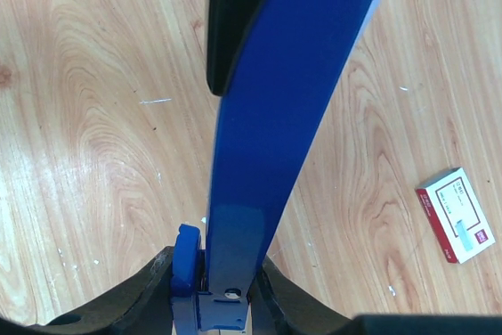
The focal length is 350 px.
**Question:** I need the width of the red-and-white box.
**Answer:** about 4.1 cm

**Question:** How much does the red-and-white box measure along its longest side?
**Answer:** about 7.1 cm

